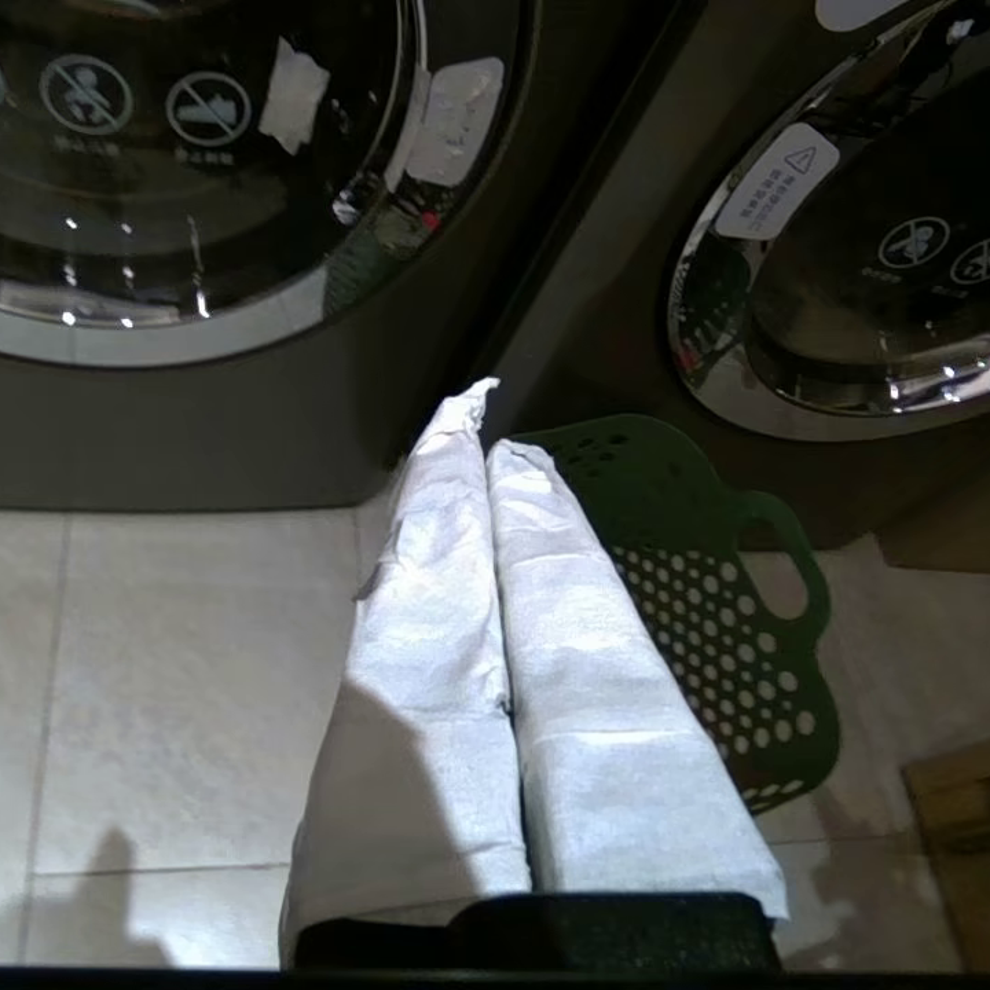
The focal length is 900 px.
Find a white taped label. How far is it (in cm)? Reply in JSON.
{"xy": [800, 160], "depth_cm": 62.2}
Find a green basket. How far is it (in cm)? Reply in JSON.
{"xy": [666, 513], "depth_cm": 93.6}
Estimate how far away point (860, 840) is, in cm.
108.6
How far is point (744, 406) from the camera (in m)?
0.876
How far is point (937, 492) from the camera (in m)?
1.187
